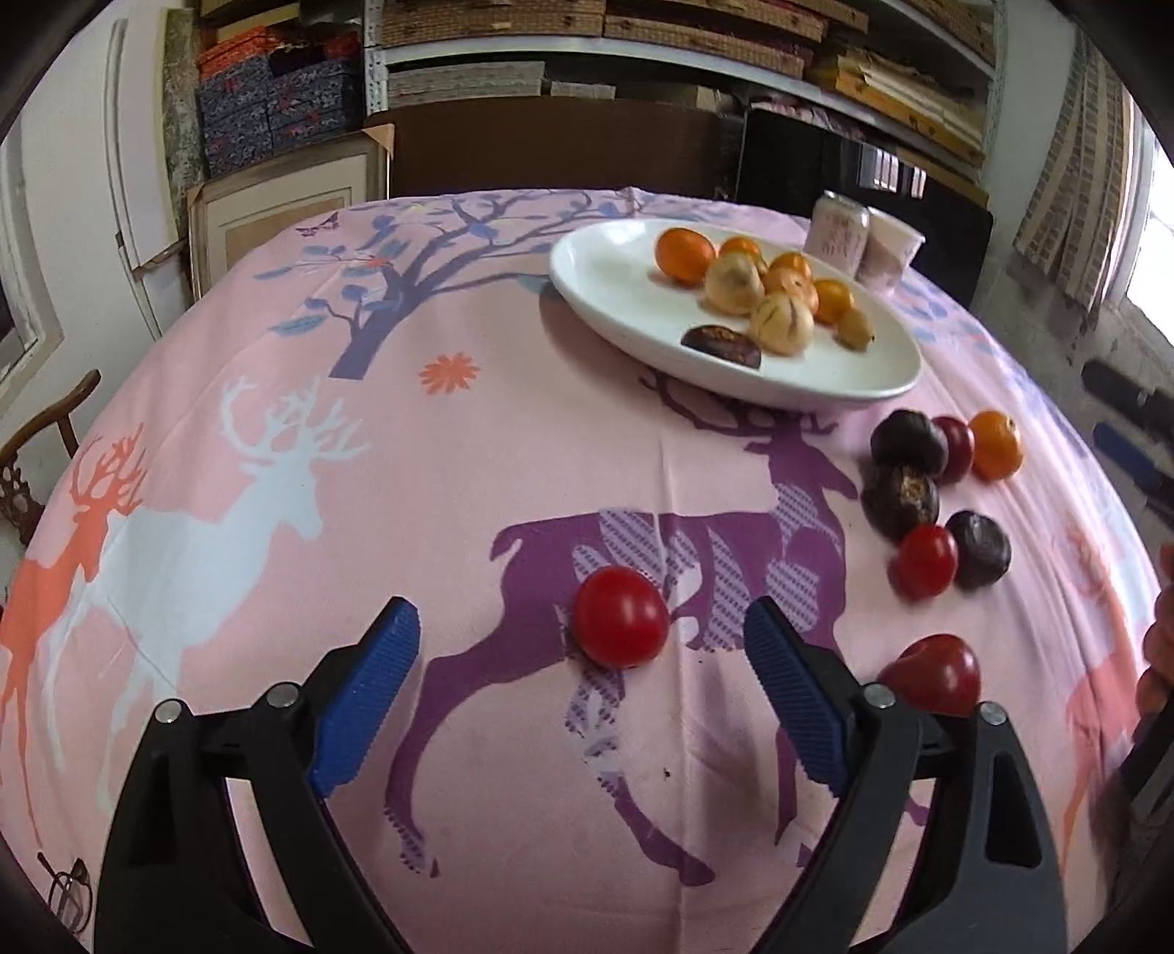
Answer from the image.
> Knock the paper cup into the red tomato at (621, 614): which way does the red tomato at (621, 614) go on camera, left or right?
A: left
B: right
A: left
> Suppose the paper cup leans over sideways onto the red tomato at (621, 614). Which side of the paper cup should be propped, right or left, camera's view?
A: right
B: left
B: left
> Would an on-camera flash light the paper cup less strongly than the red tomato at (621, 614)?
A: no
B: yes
B: yes
